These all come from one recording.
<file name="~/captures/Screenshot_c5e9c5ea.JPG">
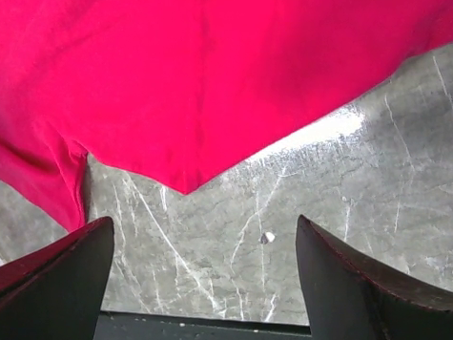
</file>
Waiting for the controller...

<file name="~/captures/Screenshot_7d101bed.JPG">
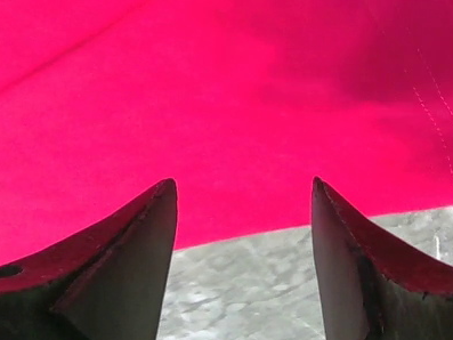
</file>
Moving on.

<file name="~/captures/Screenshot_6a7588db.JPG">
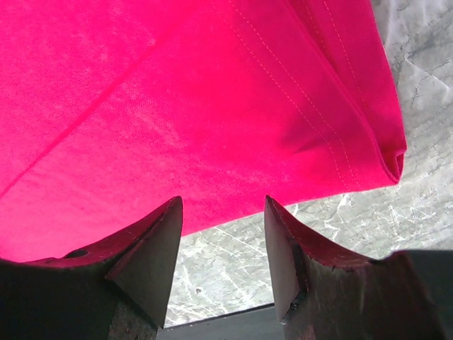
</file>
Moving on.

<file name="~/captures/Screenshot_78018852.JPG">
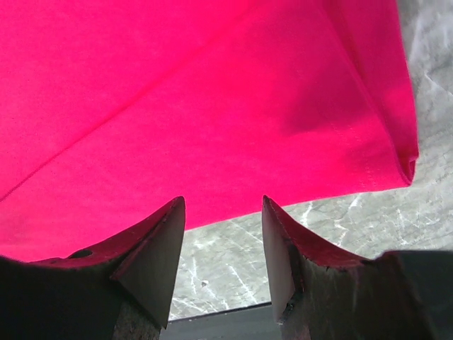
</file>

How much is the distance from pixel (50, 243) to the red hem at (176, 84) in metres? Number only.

0.283

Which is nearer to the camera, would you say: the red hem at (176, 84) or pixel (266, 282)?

red hem at (176, 84)

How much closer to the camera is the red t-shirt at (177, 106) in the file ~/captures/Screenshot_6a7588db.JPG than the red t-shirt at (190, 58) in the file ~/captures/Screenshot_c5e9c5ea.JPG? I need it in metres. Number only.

0.061

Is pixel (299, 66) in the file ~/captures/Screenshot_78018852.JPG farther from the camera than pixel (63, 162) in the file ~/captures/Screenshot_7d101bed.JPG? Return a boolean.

False

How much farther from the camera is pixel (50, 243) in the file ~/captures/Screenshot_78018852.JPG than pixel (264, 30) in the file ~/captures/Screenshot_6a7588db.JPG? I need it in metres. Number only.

0.211

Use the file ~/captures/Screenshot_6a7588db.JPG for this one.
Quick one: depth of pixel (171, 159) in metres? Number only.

0.173

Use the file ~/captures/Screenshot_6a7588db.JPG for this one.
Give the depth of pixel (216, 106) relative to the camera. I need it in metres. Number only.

0.142

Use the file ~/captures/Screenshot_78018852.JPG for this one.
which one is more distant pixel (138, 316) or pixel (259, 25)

pixel (259, 25)

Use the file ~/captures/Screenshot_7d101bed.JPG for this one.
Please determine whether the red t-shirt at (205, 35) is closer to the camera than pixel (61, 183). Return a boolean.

True

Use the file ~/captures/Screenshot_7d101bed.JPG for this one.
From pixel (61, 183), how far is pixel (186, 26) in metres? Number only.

0.119

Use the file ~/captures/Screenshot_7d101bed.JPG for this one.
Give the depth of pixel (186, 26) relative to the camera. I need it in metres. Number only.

0.156

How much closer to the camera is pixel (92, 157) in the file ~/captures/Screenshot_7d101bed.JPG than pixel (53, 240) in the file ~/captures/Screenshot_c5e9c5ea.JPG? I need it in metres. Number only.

0.168

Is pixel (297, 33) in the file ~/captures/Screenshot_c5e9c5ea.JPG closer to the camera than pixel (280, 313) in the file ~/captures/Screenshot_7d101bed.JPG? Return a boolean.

True

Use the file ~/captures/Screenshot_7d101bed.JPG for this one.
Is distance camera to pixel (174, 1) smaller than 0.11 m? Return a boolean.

False

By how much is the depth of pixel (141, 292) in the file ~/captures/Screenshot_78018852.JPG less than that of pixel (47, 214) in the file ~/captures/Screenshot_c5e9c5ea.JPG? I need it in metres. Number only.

0.281

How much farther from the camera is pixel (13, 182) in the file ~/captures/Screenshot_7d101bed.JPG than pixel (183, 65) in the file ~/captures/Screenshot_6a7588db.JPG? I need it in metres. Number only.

0.113

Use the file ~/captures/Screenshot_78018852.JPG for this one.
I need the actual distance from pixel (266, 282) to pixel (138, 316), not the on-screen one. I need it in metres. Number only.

0.247

